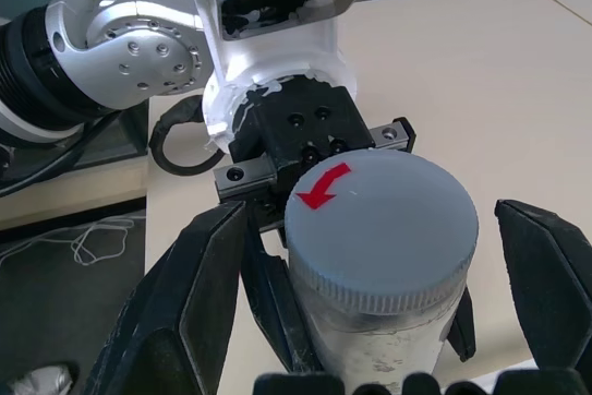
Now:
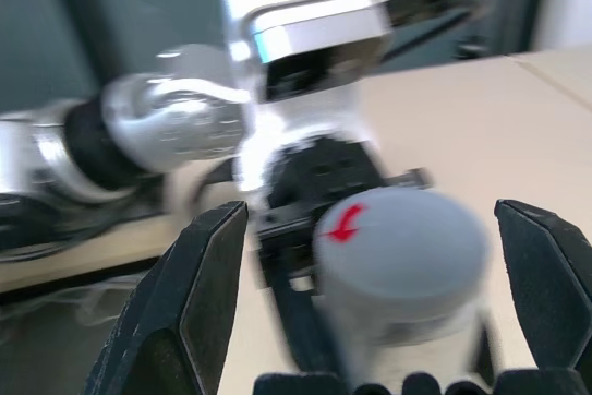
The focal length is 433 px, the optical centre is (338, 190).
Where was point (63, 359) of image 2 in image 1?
[63, 296]
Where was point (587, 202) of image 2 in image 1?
[591, 143]
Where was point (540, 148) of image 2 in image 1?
[544, 84]
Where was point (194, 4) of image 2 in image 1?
out of view
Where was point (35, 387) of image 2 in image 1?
[38, 323]
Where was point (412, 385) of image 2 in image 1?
on the gripper
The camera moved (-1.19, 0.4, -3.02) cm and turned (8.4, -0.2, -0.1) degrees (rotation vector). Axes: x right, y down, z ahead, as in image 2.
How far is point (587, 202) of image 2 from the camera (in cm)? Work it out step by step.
Same point in image 1: (591, 143)
Lens distortion: small
With the camera's turn undone = (591, 143) rotated by (-8.4, 0.2, 0.1) degrees = (592, 207)
Parallax in x = 592 - 587 = 5 px, too small to triangulate
Depth ≈ 46.2 cm
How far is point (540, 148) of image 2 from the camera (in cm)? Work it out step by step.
Same point in image 1: (544, 84)
Lens distortion: small
With the camera's turn undone = (544, 84) rotated by (-8.4, 0.2, 0.1) degrees = (541, 150)
Parallax in y = 150 - 148 = 2 px, too small to triangulate
Depth ≈ 55.4 cm
